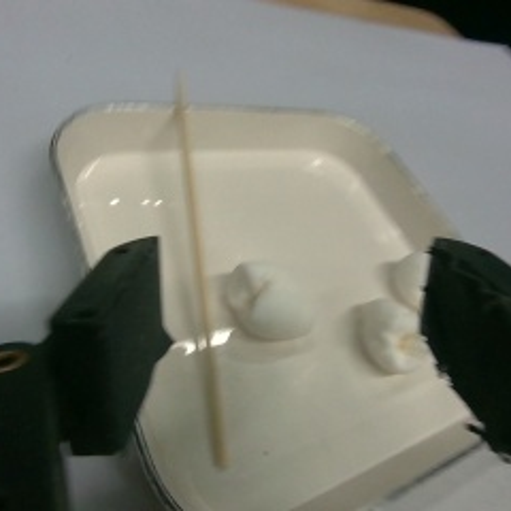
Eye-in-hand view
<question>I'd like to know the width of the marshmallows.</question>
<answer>2.8 cm.</answer>
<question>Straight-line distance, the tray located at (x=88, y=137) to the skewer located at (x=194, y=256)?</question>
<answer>5.7 cm.</answer>
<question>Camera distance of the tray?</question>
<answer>16.4 cm.</answer>
